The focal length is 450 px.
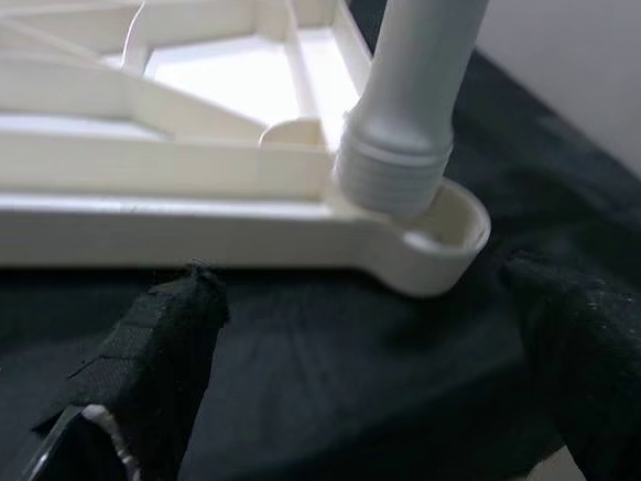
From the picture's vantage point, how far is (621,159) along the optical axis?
1.235 feet

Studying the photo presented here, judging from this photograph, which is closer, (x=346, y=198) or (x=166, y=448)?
(x=166, y=448)

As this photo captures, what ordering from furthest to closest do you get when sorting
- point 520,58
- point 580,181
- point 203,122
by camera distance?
point 520,58
point 580,181
point 203,122

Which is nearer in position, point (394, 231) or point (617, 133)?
point (394, 231)

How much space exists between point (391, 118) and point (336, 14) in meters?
0.25

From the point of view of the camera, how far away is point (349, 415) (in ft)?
0.56

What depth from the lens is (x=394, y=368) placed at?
18.9 centimetres

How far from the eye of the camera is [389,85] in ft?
0.60

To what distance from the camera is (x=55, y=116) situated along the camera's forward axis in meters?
0.26

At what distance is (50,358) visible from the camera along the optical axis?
168 millimetres

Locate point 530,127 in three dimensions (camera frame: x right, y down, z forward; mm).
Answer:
(179, -97, 375)

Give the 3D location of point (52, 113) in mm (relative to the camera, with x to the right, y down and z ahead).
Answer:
(-150, -71, 254)

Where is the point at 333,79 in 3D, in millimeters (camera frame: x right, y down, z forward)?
(10, -120, 334)

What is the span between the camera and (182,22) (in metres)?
0.34

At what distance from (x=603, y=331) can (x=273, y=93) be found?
27.4 cm

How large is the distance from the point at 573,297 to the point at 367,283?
0.14 m

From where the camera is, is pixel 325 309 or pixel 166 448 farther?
pixel 325 309

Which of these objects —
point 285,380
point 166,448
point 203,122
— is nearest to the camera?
point 166,448

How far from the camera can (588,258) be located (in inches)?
10.37

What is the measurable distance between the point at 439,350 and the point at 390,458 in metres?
0.05

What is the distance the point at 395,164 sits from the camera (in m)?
0.20

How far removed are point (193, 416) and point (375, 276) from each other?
5.86 inches

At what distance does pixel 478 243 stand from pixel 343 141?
0.08 meters
